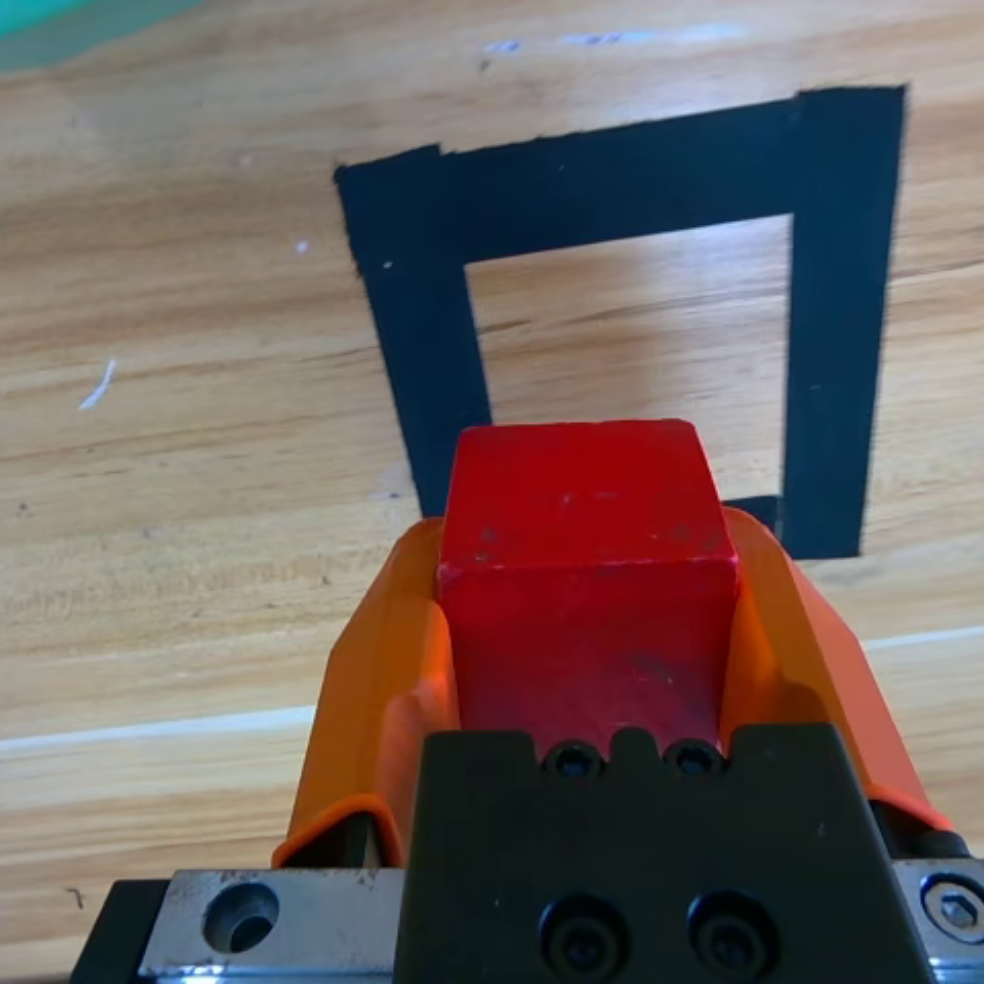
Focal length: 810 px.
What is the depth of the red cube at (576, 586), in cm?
10.7
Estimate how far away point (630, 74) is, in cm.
13.9
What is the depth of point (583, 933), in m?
0.065
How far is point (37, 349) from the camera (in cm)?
16.2
